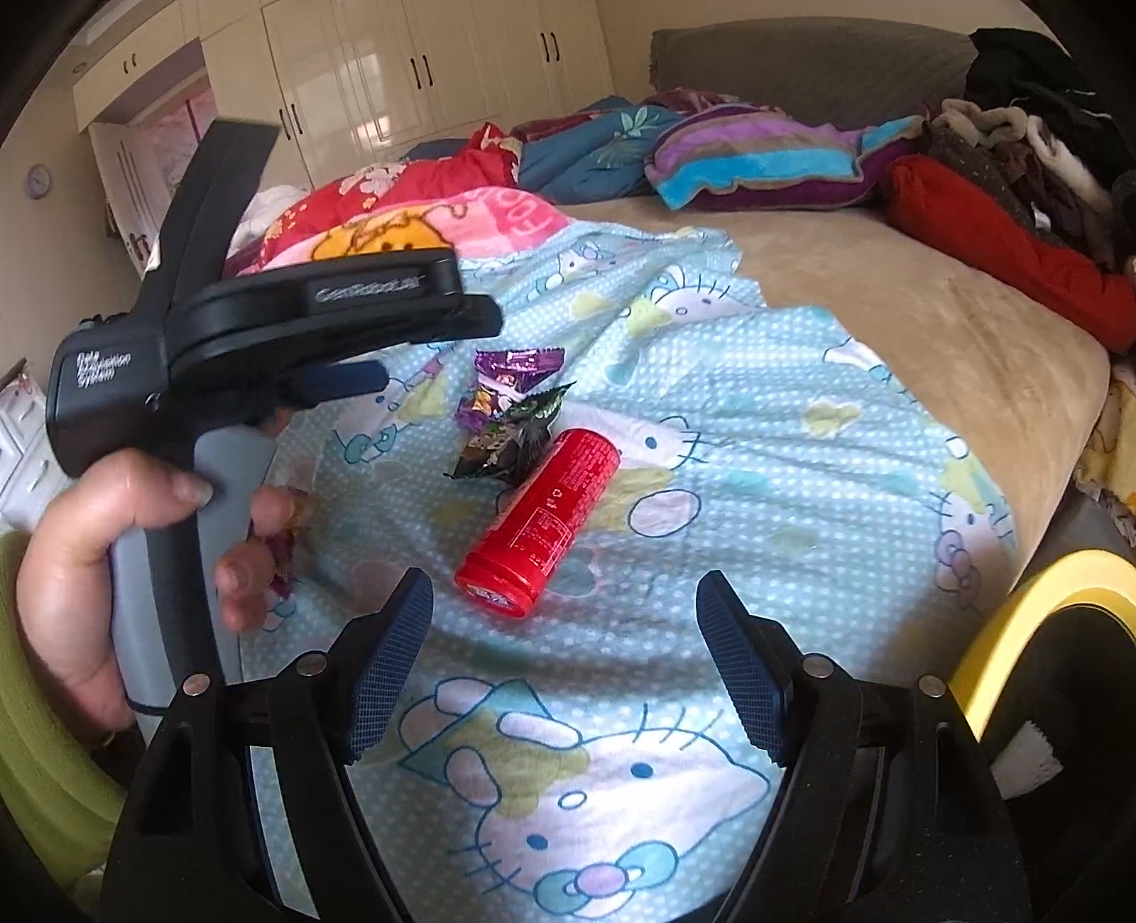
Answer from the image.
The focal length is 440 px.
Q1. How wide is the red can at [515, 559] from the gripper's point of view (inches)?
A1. 1.2 inches.

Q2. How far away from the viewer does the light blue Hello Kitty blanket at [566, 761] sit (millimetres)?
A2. 125 millimetres.

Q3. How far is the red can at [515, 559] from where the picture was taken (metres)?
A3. 0.163 metres.

